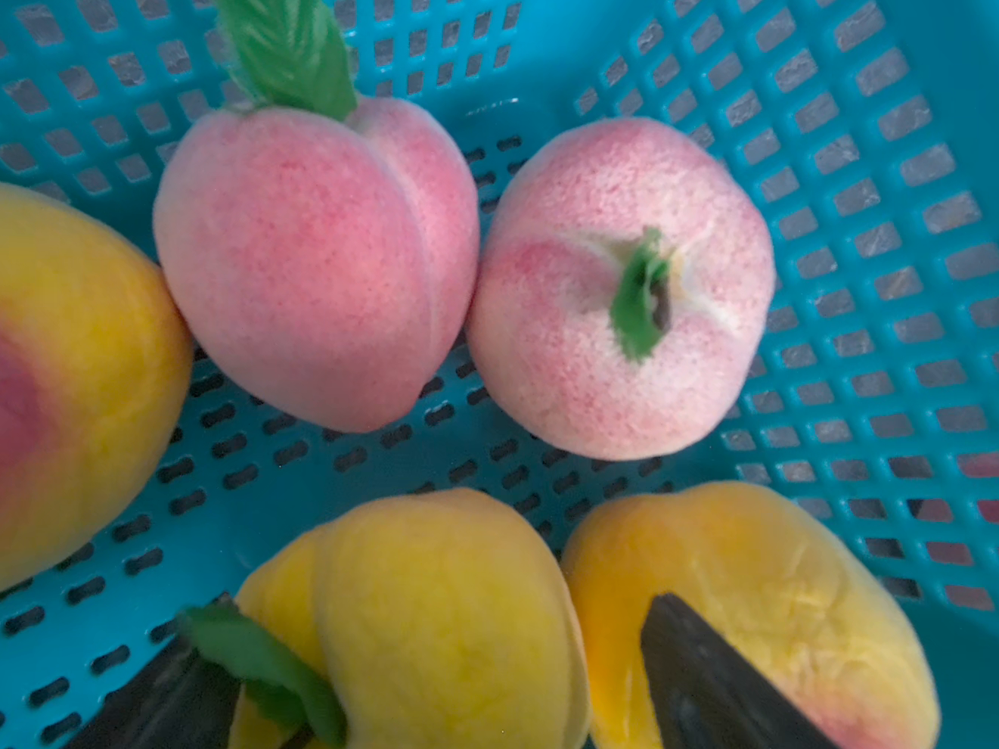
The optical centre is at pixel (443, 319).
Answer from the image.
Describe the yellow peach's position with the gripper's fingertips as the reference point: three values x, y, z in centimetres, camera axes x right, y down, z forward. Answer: (-0.5, -0.2, -1.0)
